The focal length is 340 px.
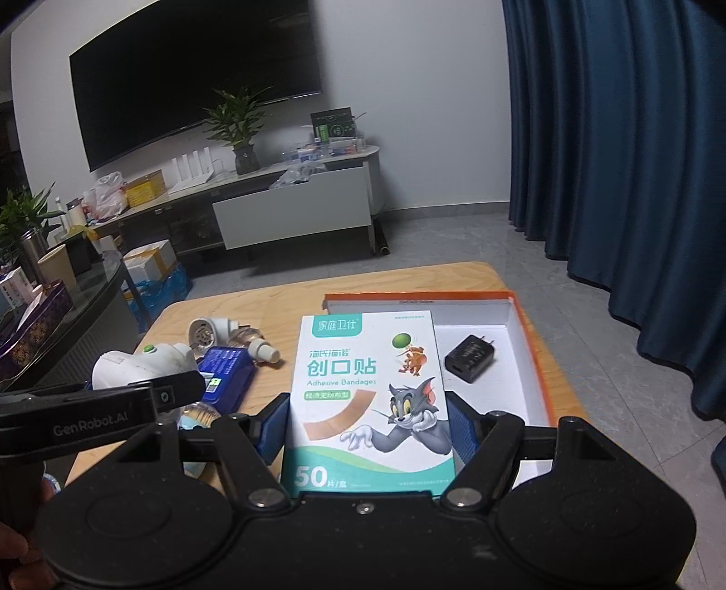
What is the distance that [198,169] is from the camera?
1.376 m

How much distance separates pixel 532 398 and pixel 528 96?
55.15 inches

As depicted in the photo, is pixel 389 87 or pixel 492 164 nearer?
pixel 389 87

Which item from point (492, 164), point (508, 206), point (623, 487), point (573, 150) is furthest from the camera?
point (508, 206)

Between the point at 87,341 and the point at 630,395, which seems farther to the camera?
the point at 630,395

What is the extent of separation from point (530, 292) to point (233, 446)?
1.174 meters

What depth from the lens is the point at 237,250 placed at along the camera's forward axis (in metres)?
1.638

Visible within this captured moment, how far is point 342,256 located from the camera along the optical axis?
143.4cm

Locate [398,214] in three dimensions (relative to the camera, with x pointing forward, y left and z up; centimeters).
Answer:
(167.8, -15.8, 53.4)

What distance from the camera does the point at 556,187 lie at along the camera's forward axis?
107.1cm

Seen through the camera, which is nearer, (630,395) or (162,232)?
(630,395)

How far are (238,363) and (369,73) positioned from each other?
4.757ft

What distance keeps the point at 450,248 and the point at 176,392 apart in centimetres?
136.5

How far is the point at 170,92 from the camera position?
1107 mm

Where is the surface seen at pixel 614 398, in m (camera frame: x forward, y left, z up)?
(0.663, -0.618, -0.199)

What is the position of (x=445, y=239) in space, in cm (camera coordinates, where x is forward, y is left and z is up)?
(146.3, -35.2, 35.5)

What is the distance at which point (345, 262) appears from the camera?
1390 mm

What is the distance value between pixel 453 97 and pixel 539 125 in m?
0.441

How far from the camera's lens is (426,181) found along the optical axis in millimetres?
1564

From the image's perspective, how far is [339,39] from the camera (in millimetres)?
1115

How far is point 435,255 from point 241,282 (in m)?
0.825

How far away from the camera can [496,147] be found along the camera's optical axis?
1.434 metres

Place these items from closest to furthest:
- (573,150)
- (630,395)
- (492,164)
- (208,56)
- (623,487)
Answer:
1. (623,487)
2. (630,395)
3. (573,150)
4. (208,56)
5. (492,164)
